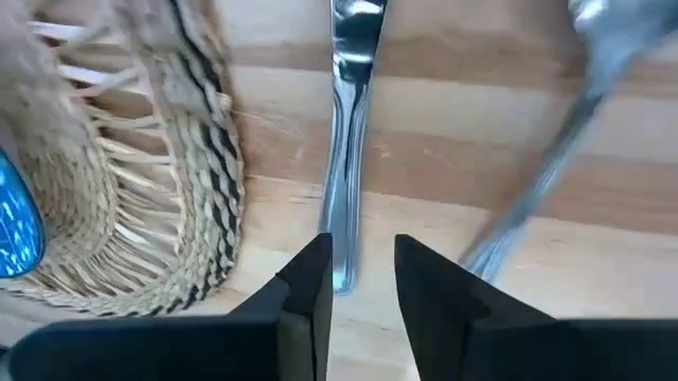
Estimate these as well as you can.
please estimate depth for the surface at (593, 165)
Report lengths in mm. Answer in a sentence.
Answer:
It's 99 mm away.
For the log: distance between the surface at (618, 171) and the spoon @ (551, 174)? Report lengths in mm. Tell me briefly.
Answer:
Looks like 17 mm.
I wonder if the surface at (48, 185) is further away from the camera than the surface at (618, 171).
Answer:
Yes.
